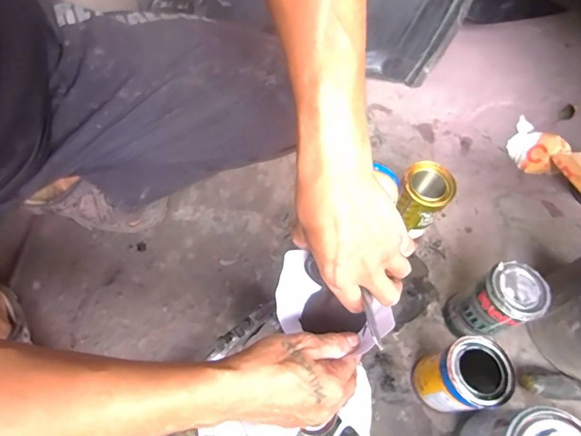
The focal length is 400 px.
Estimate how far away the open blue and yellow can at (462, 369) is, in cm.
50.3
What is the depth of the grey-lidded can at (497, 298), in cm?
54.4
